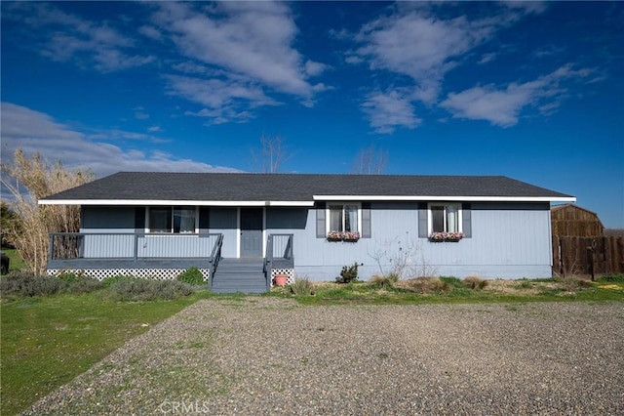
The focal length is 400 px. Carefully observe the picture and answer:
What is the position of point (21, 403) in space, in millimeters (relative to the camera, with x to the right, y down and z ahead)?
(-3042, 2050, 4188)

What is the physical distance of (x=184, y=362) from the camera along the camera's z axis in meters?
5.44

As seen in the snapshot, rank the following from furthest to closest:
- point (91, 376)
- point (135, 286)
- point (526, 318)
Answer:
point (135, 286), point (526, 318), point (91, 376)

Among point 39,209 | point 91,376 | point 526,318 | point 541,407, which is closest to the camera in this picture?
point 541,407

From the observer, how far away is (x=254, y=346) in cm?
622

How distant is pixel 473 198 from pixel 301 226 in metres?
6.13

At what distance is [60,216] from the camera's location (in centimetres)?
1446

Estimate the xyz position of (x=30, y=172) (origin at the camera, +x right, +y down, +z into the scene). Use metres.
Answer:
(-10.20, -1.29, 14.48)

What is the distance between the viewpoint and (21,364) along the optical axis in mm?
5402

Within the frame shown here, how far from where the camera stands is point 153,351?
596 centimetres

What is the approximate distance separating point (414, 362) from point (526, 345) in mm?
2180

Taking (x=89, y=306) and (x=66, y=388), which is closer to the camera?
(x=66, y=388)

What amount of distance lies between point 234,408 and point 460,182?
1486 centimetres

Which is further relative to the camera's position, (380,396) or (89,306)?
(89,306)

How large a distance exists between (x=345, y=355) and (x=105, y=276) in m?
10.1

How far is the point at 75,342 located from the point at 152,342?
126 cm

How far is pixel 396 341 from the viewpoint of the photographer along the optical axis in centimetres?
648

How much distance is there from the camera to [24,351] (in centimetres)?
602

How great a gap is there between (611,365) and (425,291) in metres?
6.40

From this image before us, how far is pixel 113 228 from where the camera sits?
45.9 ft

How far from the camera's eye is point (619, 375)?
16.2ft

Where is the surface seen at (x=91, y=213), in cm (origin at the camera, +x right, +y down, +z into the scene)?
(-770, 19, 1393)

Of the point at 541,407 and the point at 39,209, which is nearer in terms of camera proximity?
the point at 541,407
